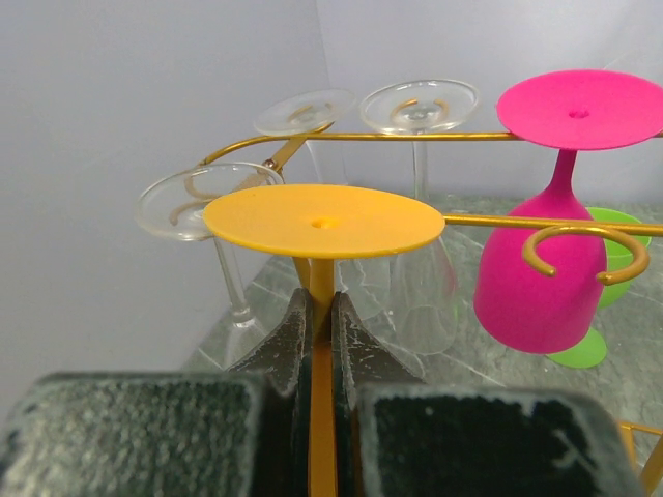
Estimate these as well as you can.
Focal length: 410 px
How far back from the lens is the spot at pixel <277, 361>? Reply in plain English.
The camera is 8.0 cm from the spot at pixel <277, 361>.

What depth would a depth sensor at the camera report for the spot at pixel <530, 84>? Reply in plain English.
I'd say 21.7 cm.

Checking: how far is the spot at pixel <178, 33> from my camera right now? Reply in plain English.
The depth is 49.1 cm.

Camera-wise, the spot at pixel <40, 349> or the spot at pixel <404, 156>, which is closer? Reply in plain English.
The spot at pixel <40, 349>, by the look of it.

